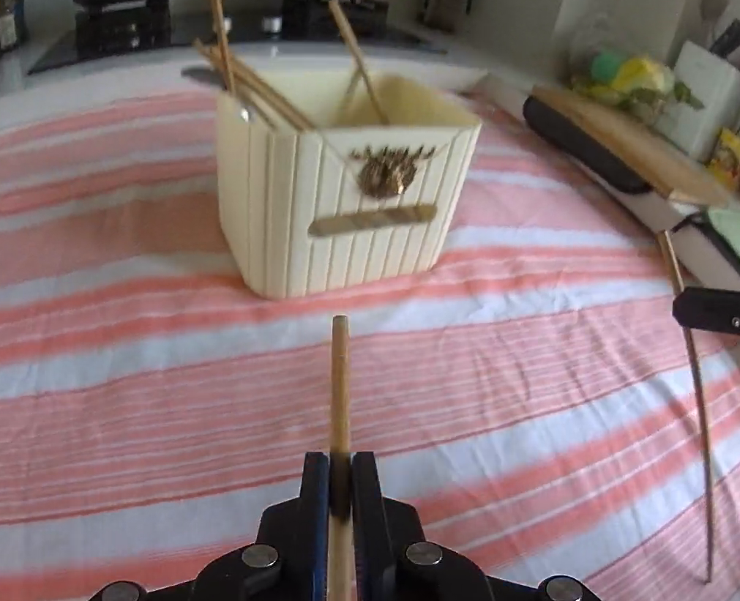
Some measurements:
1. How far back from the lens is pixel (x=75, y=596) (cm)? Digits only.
14.5
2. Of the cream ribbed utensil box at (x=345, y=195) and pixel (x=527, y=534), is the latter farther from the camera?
no
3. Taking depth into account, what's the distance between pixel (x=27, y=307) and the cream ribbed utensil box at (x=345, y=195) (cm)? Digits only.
23.8
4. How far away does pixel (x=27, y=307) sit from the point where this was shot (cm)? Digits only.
25.6
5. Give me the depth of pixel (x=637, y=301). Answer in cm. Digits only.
40.1
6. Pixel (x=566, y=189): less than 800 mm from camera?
yes
